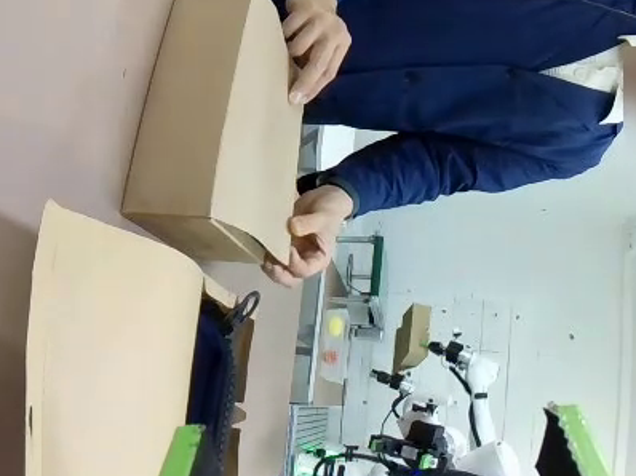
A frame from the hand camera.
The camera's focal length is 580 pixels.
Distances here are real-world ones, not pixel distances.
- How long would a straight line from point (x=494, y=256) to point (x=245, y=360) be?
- 348.9 cm.
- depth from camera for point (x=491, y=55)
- 73.9 cm.
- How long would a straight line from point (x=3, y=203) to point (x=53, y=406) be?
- 14.4 cm.
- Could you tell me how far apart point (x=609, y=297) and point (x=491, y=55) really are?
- 352.0 cm.
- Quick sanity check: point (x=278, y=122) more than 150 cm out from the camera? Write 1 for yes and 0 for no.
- 0
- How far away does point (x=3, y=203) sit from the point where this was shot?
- 34.1 cm.
